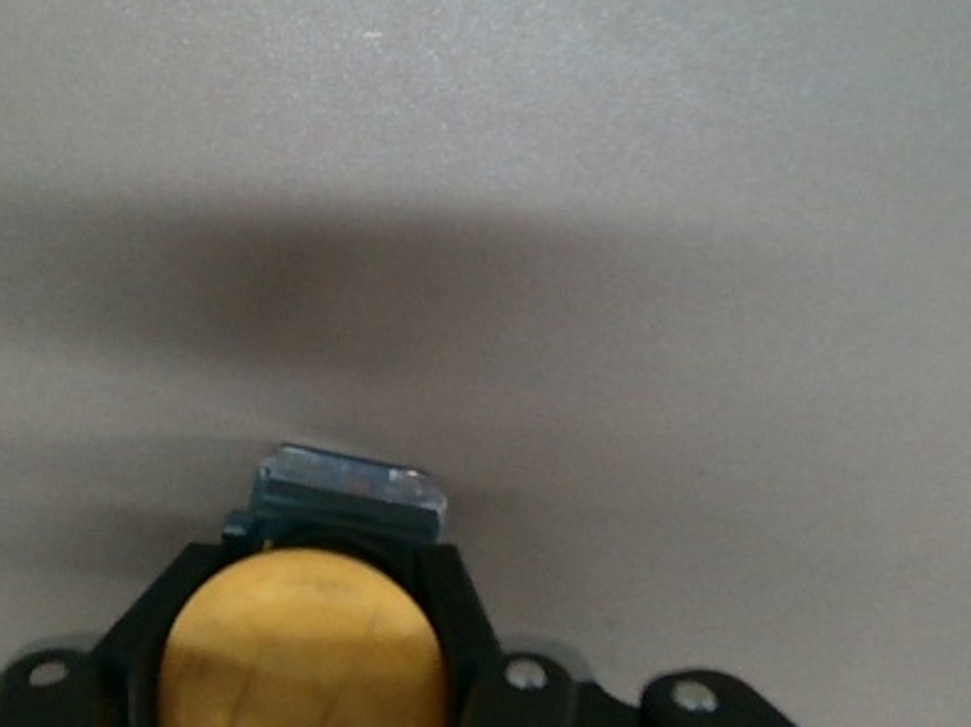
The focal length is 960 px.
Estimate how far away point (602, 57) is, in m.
0.190
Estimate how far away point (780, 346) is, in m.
0.197
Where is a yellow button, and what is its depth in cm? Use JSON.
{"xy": [301, 691], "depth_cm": 12.1}
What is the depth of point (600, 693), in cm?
12.0
